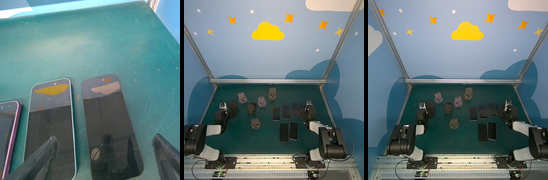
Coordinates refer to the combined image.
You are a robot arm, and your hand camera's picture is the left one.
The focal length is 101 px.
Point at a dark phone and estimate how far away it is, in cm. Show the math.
Location: (108, 121)
Endpoints: (86, 131), (132, 125)
Apparent size = √((132 − 86)² + (131 − 125)²) = 46 px
True size ≈ 7.2 cm
Distance from the camera = focal length × true size ÷ apparent size = 101 × 7.2 ÷ 46 = 15.8 cm
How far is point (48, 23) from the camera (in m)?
0.297
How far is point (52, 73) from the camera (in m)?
0.212
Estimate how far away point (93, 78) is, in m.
0.202
